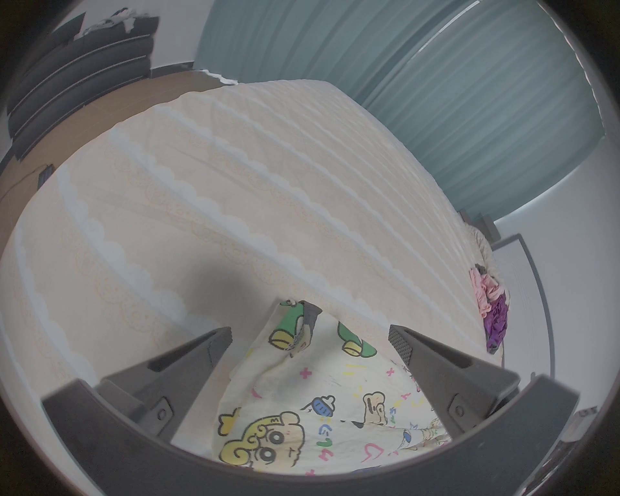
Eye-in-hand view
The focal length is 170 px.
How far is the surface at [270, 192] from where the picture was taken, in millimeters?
about 164 mm
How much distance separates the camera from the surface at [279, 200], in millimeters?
about 165 mm
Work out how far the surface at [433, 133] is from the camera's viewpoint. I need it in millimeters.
about 932 mm
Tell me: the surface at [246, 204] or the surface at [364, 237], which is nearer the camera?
the surface at [246, 204]
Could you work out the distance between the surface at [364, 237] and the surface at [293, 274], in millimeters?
about 117 mm
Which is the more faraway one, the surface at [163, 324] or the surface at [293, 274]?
the surface at [293, 274]
